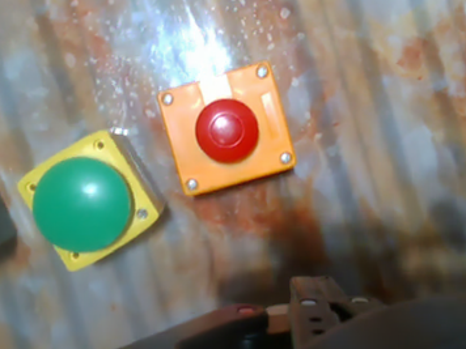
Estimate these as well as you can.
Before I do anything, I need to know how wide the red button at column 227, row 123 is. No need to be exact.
Roughly 39 mm.
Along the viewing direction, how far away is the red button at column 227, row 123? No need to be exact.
Roughly 368 mm.
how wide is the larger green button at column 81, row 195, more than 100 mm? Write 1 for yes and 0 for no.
0
